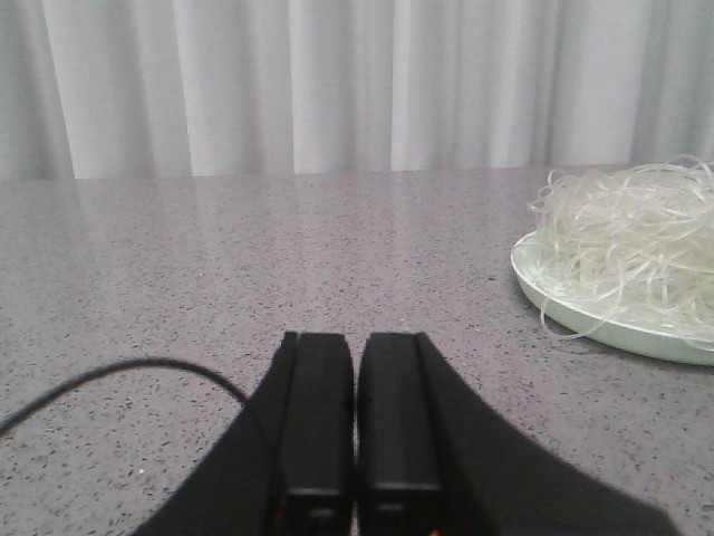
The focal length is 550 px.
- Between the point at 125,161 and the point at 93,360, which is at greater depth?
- the point at 125,161
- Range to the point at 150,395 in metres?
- around 0.272 meters
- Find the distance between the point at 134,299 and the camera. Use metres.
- around 0.375 meters
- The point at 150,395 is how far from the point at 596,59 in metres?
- around 0.640 meters
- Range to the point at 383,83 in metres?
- around 0.688 meters
